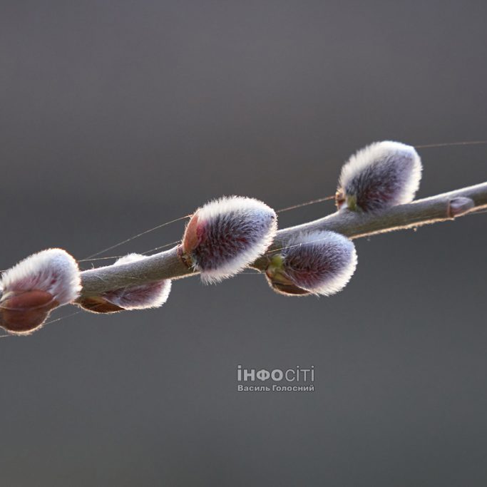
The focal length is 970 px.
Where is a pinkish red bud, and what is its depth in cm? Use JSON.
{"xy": [227, 237], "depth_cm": 14.3}
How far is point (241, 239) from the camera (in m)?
0.14
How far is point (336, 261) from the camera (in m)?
0.14
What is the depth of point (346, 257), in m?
0.14
